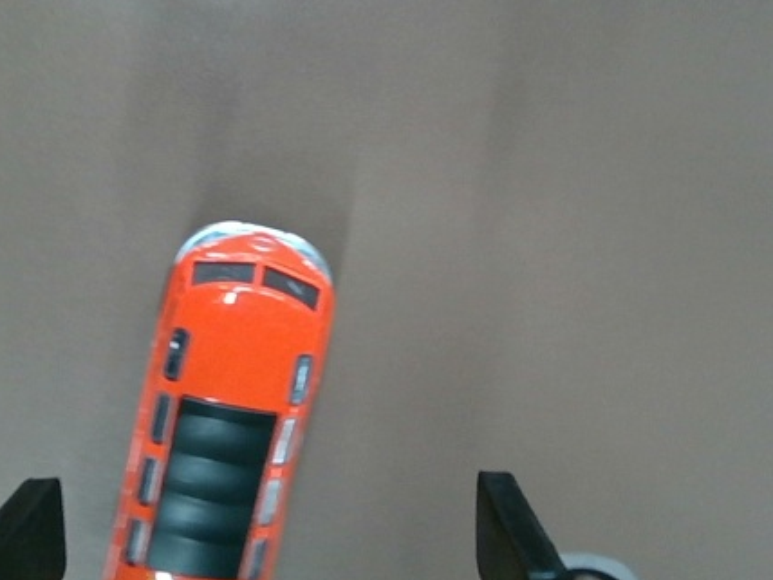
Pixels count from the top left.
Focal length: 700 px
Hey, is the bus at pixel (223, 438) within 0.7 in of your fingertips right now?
no
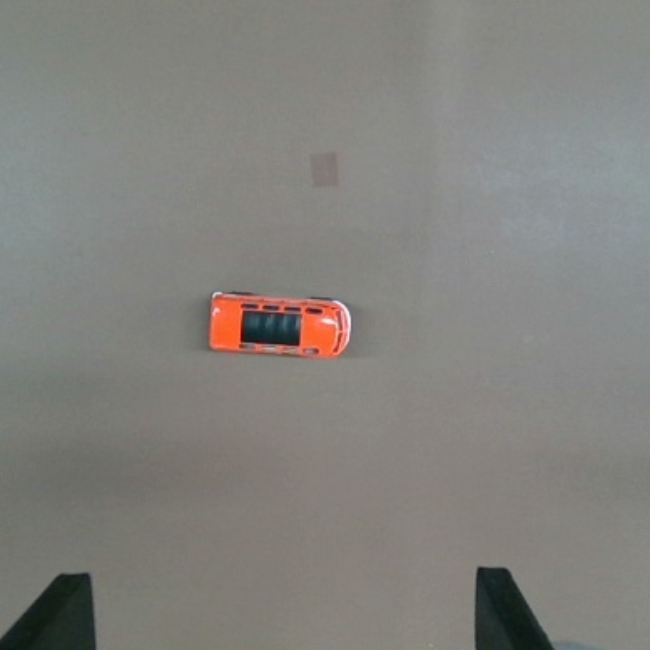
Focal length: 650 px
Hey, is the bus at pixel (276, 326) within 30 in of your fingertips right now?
yes
